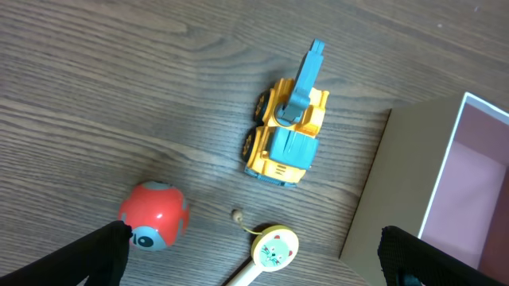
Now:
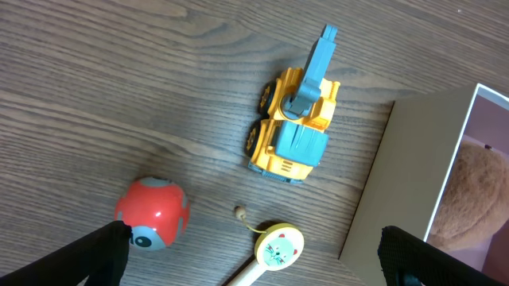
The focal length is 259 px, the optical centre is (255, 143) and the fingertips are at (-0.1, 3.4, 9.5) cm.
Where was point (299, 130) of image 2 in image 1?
[291, 136]
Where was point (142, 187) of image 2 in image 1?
[145, 190]
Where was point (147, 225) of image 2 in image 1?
[149, 225]
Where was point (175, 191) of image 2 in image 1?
[175, 194]
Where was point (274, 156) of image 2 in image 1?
[269, 160]
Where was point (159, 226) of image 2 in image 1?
[160, 227]
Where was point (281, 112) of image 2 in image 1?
[275, 119]
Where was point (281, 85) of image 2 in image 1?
[274, 94]
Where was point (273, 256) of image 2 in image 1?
[269, 257]
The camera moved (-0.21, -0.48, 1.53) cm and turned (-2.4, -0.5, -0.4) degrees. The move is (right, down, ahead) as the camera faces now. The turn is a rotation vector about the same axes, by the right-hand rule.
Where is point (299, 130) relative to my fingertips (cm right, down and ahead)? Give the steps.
Match in image 1: (291, 136)
Lens distortion: small
With the camera's turn undone = (291, 136) rotated by (2.4, 0.5, 0.4) degrees = (293, 125)
Parallax in x = 293 - 299 = -6 px, too small to triangulate
Depth ≈ 19.6 cm
Right of the camera = (x - centre x) · depth / focal length = (299 - 255) · 19.6 / 259 = 3.3 cm
Down from the camera = (y - centre y) · depth / focal length = (130 - 143) · 19.6 / 259 = -1.0 cm
Offset = (right, down, depth) - fingertips = (3.3, -1.0, 19.6) - (-0.1, 3.4, 9.5) = (3.4, -4.4, 10.1) cm
If I closed now, would that point be between the fingertips? no
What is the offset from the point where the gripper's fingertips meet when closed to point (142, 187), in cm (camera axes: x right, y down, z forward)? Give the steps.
Match in image 1: (145, 190)
Lens distortion: small
With the camera's turn undone = (145, 190) rotated by (2.4, 0.5, 0.4) degrees = (148, 178)
Parallax in y = 178 - 187 = -9 px, too small to triangulate
Depth ≈ 19.9 cm
Right of the camera = (x - centre x) · depth / focal length = (142 - 255) · 19.9 / 259 = -8.7 cm
Down from the camera = (y - centre y) · depth / focal length = (187 - 143) · 19.9 / 259 = 3.4 cm
Offset = (right, down, depth) - fingertips = (-8.7, 3.4, 19.9) - (-0.1, 3.4, 9.5) = (-8.6, 0.0, 10.4) cm
If I closed now, would that point be between the fingertips? no
